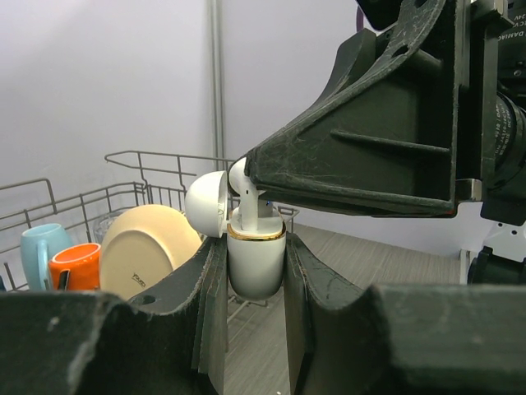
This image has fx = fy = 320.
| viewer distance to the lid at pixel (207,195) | 0.12m |
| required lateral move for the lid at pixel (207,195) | Left |
